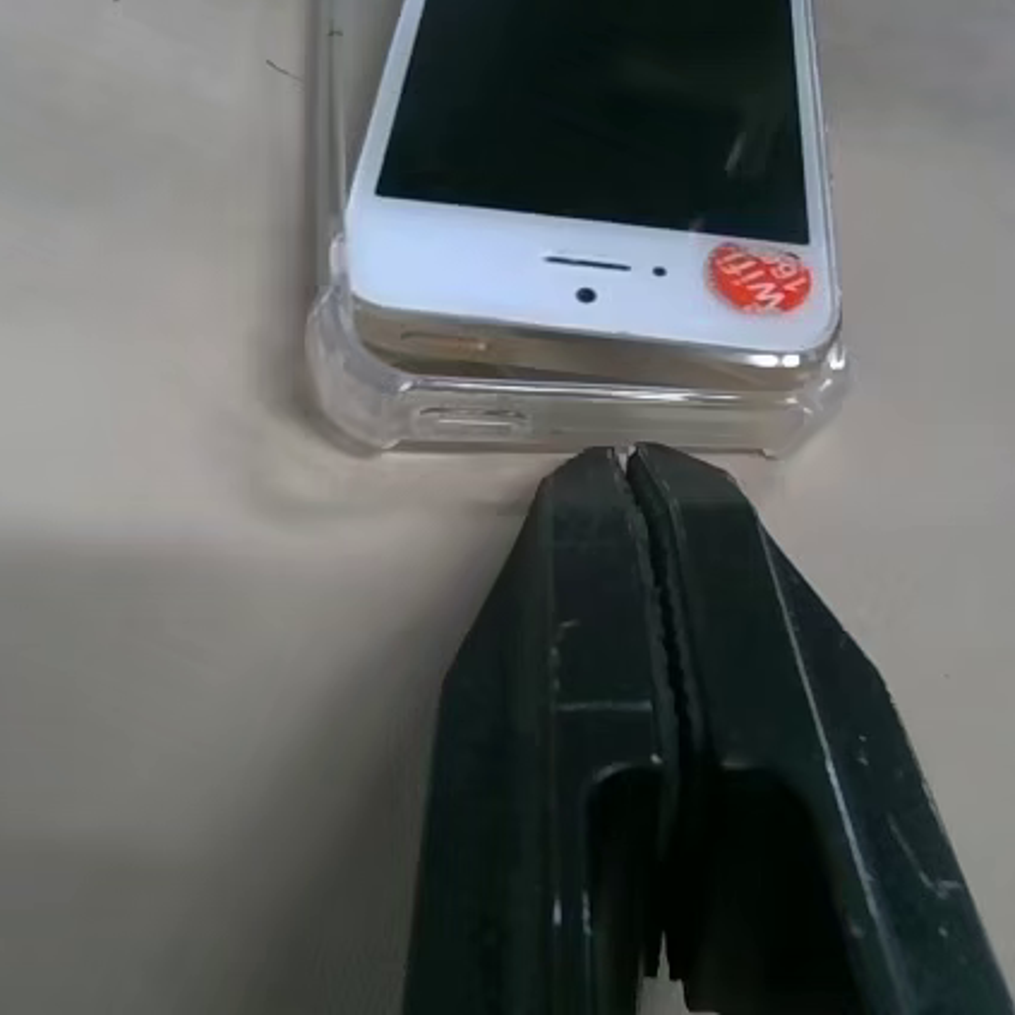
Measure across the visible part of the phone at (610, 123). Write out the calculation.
Actual span ≈ 5.7 cm
Endpoints: (370, 123), (821, 123)
Span in the image = 821 - 370 = 451 px
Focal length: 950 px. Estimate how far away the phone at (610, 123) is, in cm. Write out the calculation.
Distance from the camera = focal length × actual span / span in the image = 950 × 5.7 / 451 = 12.0 cm
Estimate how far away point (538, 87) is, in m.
0.12
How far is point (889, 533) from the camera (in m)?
0.11
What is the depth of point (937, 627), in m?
0.10
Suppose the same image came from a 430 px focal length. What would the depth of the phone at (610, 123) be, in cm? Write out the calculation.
Distance from the camera = focal length × actual span / span in the image = 430 × 5.7 / 451 = 5.4 cm
